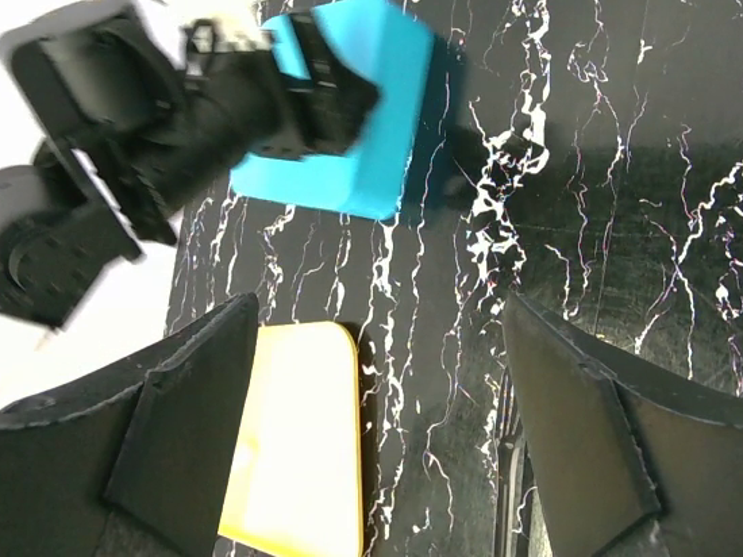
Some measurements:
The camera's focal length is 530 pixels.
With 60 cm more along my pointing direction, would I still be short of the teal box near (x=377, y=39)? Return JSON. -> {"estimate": false}
